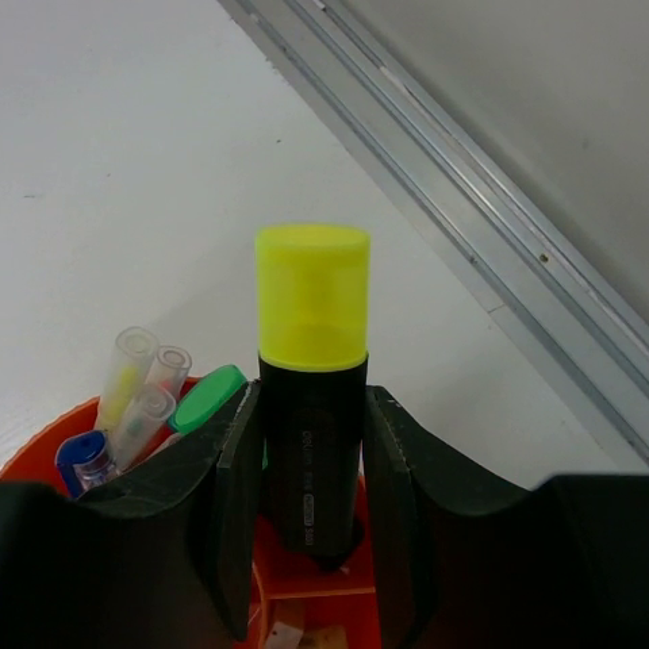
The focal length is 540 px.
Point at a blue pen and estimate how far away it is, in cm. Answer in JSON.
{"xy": [83, 460], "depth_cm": 15.7}
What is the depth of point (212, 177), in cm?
32.7
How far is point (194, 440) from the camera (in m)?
0.101
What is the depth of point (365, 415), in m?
0.121
